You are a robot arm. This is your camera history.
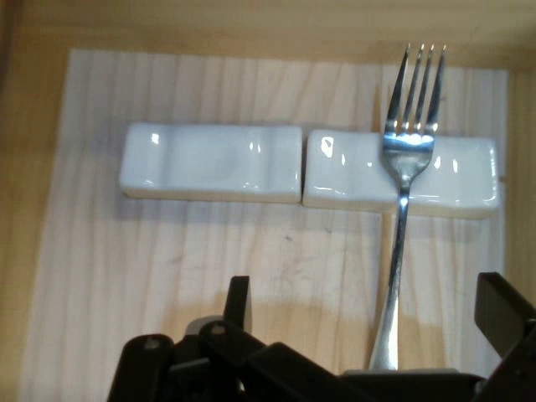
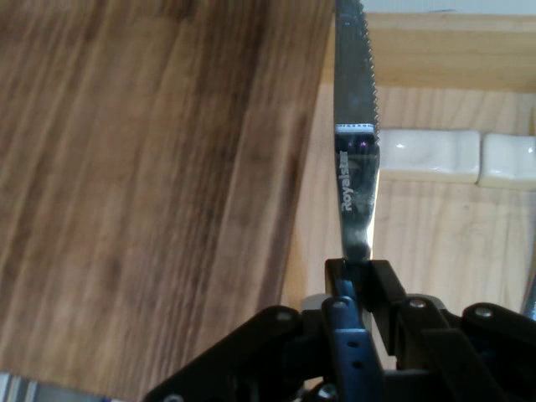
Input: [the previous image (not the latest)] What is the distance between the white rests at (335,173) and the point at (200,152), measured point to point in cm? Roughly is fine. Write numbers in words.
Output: Eight centimetres
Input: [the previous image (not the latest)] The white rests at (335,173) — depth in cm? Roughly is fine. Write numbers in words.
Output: Twenty-nine centimetres
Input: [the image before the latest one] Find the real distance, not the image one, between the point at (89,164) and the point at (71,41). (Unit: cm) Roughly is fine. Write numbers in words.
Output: Eight centimetres
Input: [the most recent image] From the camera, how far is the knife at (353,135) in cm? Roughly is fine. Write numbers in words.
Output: Seventeen centimetres
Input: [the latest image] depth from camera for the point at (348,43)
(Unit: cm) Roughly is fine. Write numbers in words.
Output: Seventeen centimetres
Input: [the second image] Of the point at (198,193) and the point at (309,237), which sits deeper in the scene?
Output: The point at (309,237)
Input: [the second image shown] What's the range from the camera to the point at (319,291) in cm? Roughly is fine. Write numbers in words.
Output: Forty-four centimetres
